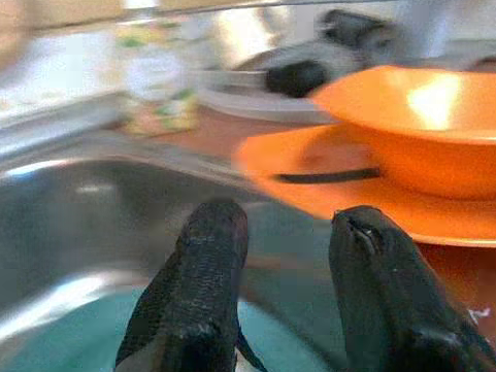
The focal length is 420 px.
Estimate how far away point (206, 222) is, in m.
0.09
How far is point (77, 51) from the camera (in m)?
0.49
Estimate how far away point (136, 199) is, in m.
0.40
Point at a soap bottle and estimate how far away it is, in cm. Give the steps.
Pixel: (157, 82)
Endpoints: (115, 45), (177, 35)
Apparent size = √((177 − 115)² + (45 − 35)²) = 63 px
Physical size ≈ 6.3 cm
Distance from the camera = focal length × physical size / apparent size = 420 × 6.3 / 63 = 42.0 cm
